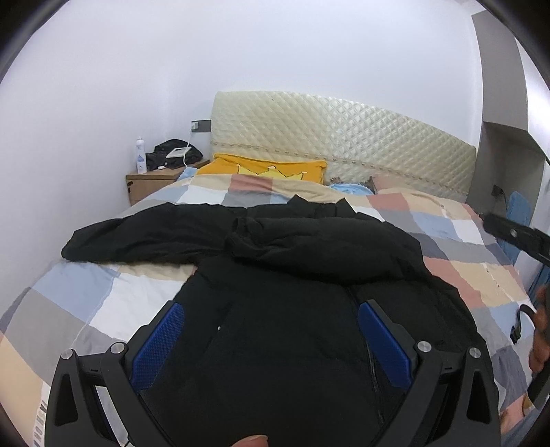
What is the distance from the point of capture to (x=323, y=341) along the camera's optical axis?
0.838 feet

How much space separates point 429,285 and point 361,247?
0.665ft

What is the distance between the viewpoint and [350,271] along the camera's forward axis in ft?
1.209

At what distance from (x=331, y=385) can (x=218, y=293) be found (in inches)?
8.75

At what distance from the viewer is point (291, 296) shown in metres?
0.337

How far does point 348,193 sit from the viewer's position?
3.093ft

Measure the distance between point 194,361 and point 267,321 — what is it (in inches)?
4.76

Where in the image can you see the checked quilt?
(474,248)

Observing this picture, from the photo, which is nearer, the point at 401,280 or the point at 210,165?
the point at 401,280

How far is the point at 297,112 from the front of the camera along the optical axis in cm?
101.5

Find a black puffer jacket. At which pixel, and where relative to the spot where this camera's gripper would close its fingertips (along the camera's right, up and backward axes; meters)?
(292, 303), offset (0.031, -0.064, -0.193)

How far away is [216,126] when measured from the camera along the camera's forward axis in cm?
111.9

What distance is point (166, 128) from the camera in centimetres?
127.6

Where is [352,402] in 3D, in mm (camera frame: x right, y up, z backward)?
(91, -185, -176)

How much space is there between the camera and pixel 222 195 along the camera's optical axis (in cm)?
79.8

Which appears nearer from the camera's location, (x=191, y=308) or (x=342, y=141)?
(x=191, y=308)

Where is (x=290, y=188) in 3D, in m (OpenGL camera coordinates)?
(0.073, 0.212, -0.851)

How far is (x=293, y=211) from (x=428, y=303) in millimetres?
435

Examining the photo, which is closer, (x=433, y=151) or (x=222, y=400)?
(x=222, y=400)
